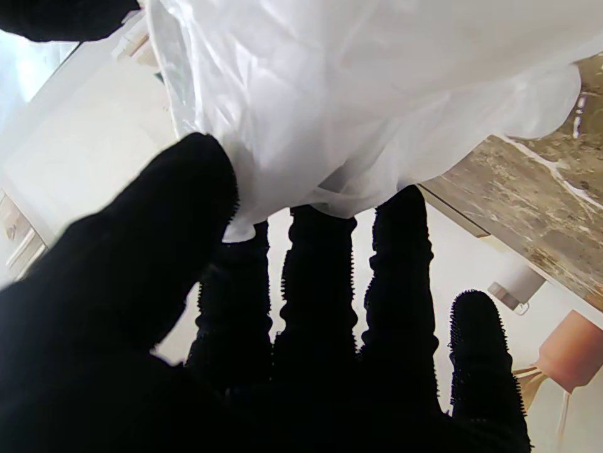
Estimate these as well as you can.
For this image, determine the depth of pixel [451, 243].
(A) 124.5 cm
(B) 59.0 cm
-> B
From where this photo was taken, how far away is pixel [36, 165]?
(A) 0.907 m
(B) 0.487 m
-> A
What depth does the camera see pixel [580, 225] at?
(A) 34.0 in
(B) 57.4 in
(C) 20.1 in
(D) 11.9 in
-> D
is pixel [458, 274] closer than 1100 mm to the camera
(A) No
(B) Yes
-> B
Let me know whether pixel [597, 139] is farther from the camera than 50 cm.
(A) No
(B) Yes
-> A
